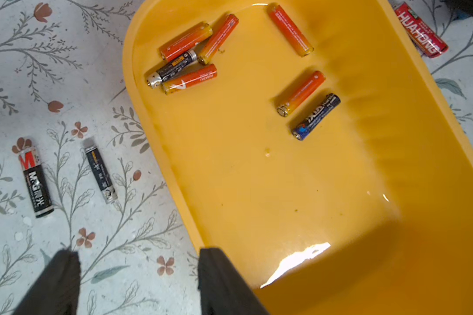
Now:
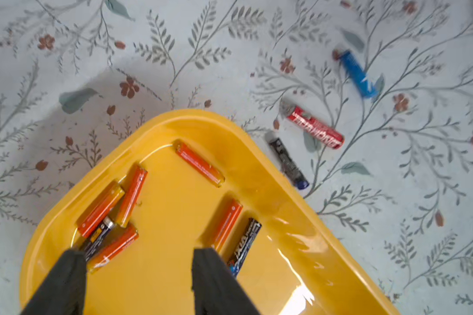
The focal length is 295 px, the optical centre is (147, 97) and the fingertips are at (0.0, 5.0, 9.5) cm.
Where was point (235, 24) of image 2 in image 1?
out of view
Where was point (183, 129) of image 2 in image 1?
out of view
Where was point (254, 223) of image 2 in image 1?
[334, 97]
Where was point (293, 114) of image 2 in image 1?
[399, 10]
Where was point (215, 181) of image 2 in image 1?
[302, 49]
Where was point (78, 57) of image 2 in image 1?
out of view
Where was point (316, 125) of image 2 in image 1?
[420, 26]
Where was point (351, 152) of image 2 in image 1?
[448, 69]
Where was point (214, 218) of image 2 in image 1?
[292, 84]
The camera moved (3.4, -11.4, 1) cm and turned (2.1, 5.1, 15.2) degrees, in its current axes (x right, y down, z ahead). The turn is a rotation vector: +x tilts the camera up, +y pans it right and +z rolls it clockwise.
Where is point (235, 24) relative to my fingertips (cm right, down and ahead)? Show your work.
Match in image 1: out of view, so can't triangulate
Depth ≈ 25.8 cm
Right of the camera ≈ 7.7 cm
Down from the camera ≈ -6.0 cm
From the fingertips = (right, down, depth) - fingertips = (7.7, -6.0, 25.8) - (0.0, 5.0, 9.5) = (7.7, -11.0, 16.3) cm
Is that point where the fingertips would close? no
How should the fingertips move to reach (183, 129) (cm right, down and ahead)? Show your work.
Match in image 1: out of view, so can't triangulate
Depth ≈ 21.6 cm
Right of the camera = (x - centre x) × depth / focal length = (183 - 147) × 21.6 / 295 = 2.6 cm
Down from the camera = (y - centre y) × depth / focal length = (129 - 97) × 21.6 / 295 = 2.3 cm
From the fingertips = (right, down, depth) - fingertips = (2.6, 2.3, 21.6) - (0.0, 5.0, 9.5) = (2.6, -2.7, 12.1) cm
Is that point where the fingertips would close? no
